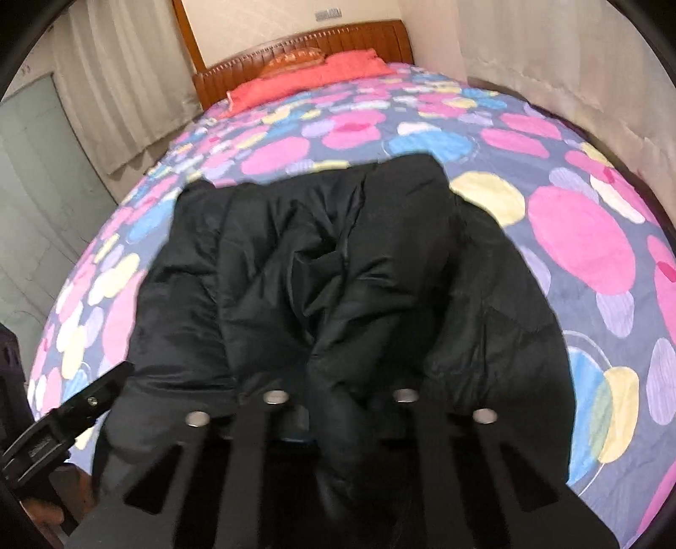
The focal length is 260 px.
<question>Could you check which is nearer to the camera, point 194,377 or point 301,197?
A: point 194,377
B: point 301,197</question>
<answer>A</answer>
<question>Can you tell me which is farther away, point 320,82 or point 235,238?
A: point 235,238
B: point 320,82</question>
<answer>B</answer>
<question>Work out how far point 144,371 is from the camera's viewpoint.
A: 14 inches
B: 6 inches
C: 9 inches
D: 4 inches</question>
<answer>D</answer>
